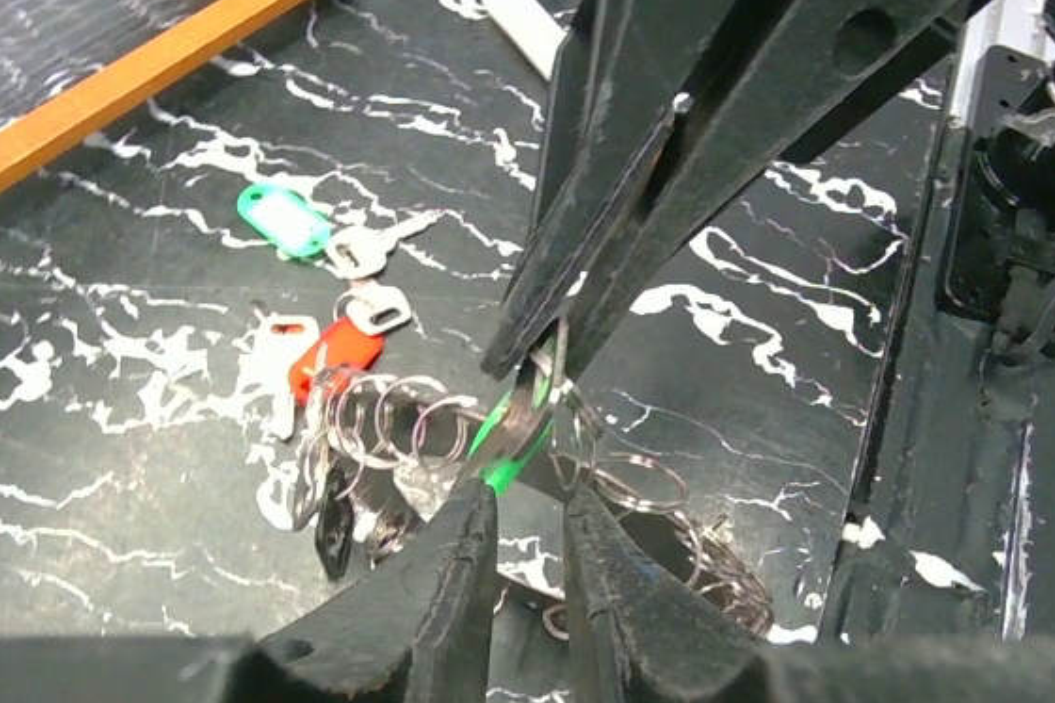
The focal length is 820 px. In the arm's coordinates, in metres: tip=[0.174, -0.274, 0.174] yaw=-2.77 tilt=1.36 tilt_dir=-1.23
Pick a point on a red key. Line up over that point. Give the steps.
Red key: pixel (362, 345)
Where the gripper would land: (464, 656)
Offset right in the picture ≈ -0.046 m
Offset up in the picture ≈ 0.119 m
Picture right, in the arm's axes = (cos(yaw), sin(yaw)) = (cos(-2.77), sin(-2.77)) = (-0.932, -0.363)
Picture up, in the arm's axes = (-sin(yaw), cos(yaw)) = (0.363, -0.932)
Move = offset right · picture right + offset up · picture up = -0.046 · (-0.932, -0.363) + 0.119 · (0.363, -0.932) = (0.086, -0.094) m
Goal = tip + move = (0.174, -0.274) + (0.086, -0.094) = (0.260, -0.368) m
Length of the move = √(0.086² + (-0.094)²) = 0.127 m
Already lined up (within 0.02 m)? 0.127 ≥ 0.02, so no
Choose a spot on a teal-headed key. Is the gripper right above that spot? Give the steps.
Teal-headed key: pixel (274, 208)
Where the gripper would land: (464, 656)
Offset right in the picture ≈ -0.091 m
Offset up in the picture ≈ 0.186 m
Picture right, in the arm's axes = (cos(yaw), sin(yaw)) = (cos(-2.77), sin(-2.77)) = (-0.932, -0.363)
Picture up, in the arm's axes = (-sin(yaw), cos(yaw)) = (0.363, -0.932)
Move = offset right · picture right + offset up · picture up = -0.091 · (-0.932, -0.363) + 0.186 · (0.363, -0.932) = (0.152, -0.140) m
Goal = tip + move = (0.174, -0.274) + (0.152, -0.140) = (0.326, -0.414) m
Length of the move = √(0.152² + (-0.140)²) = 0.207 m
Lined up (within 0.02 m)? 0.207 ≥ 0.02, so no
